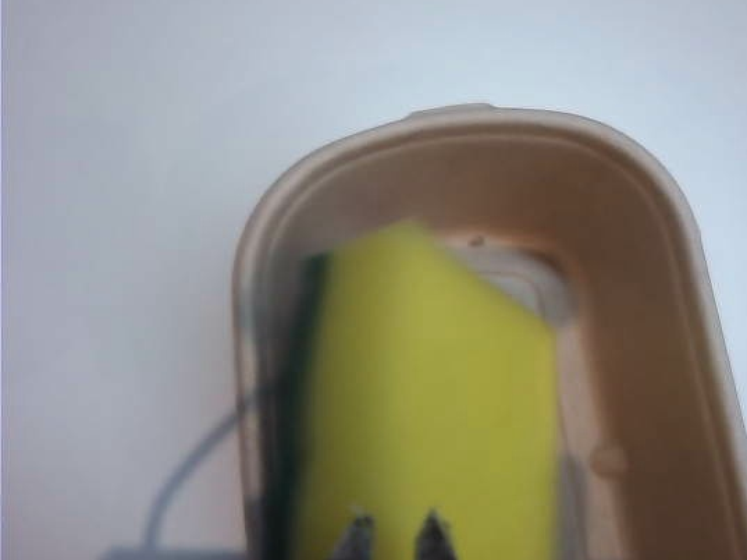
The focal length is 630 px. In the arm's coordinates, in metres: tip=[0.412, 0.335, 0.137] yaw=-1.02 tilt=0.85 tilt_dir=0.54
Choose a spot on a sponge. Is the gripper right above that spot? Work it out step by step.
Sponge: at (423, 410)
Where the gripper would land: (410, 513)
Offset right in the picture ≈ 0.001 m
Offset up in the picture ≈ 0.021 m
Picture right, in the arm's axes = (cos(yaw), sin(yaw)) = (cos(-1.02), sin(-1.02)) = (0.523, -0.852)
Picture up, in the arm's axes = (-sin(yaw), cos(yaw)) = (0.852, 0.523)
Move = offset right · picture right + offset up · picture up = 0.001 · (0.523, -0.852) + 0.021 · (0.852, 0.523) = (0.018, 0.010) m
Target = tip + move = (0.412, 0.335) + (0.018, 0.010) = (0.430, 0.345) m
Length of the move = √(0.018² + 0.010²) = 0.021 m
Lined up (within 0.02 m)? 0.021 ≥ 0.02, so no
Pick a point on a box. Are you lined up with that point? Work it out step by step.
Box: at (669, 311)
Where the gripper would land: (410, 513)
Offset right in the picture ≈ 0.063 m
Offset up in the picture ≈ 0.048 m
Picture right, in the arm's axes = (cos(yaw), sin(yaw)) = (cos(-1.02), sin(-1.02)) = (0.523, -0.852)
Picture up, in the arm's axes = (-sin(yaw), cos(yaw)) = (0.852, 0.523)
Move = offset right · picture right + offset up · picture up = 0.063 · (0.523, -0.852) + 0.048 · (0.852, 0.523) = (0.074, -0.029) m
Target = tip + move = (0.412, 0.335) + (0.074, -0.029) = (0.486, 0.306) m
Length of the move = √(0.074² + (-0.029)²) = 0.079 m
Lined up (within 0.02 m)? 0.079 ≥ 0.02, so no
